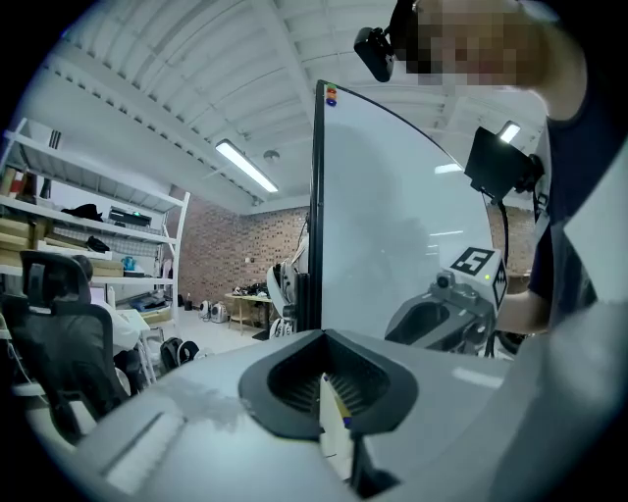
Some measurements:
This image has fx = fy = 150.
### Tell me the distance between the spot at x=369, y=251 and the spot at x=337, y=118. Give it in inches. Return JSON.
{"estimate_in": 13.0}

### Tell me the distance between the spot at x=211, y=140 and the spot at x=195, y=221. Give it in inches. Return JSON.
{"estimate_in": 98.0}

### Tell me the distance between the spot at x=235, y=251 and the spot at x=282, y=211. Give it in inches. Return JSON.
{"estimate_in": 50.0}

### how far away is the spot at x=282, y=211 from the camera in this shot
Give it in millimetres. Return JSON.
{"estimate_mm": 2753}

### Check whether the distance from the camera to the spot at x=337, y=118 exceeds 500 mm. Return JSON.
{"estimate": false}

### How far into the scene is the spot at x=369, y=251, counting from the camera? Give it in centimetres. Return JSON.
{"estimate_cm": 27.0}

